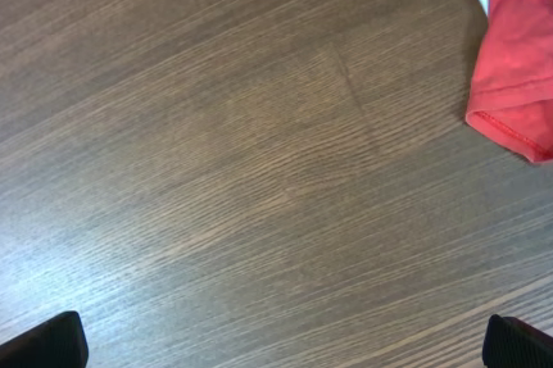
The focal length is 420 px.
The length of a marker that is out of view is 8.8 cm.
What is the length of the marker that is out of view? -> The marker is 8.8 cm long.
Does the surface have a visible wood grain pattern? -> Yes, the surface shows wood grain lines.
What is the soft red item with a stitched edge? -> It is a piece of red fabric, possibly part of a garment.
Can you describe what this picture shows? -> A mostly bare brown wooden surface is seen from above, with a piece of red fabric at the upper right and black gripper tips at the two bottom corners.
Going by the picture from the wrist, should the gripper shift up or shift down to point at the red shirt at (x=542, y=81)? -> Needs to go up.
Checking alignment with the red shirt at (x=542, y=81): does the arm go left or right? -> Hmm, right.
